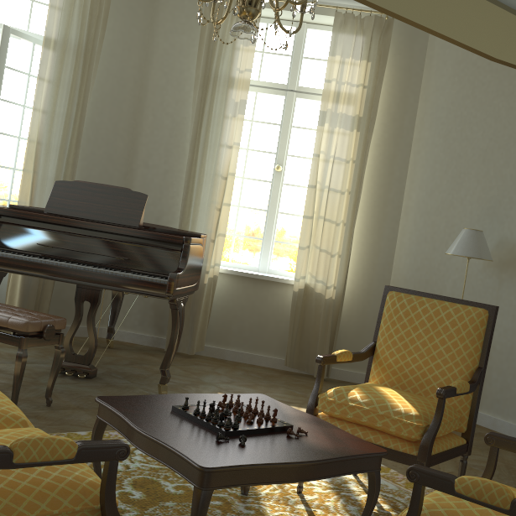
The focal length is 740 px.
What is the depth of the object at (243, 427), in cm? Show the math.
Edges: (170, 410), (291, 427)
True size ≈ 50.2 cm
Size in pixels = √((291 - 170)² + (427 - 410)²) = 122 px
Distance from the camera = focal length × true size / size in pixels = 740 × 50.2 / 122 = 304.5 cm
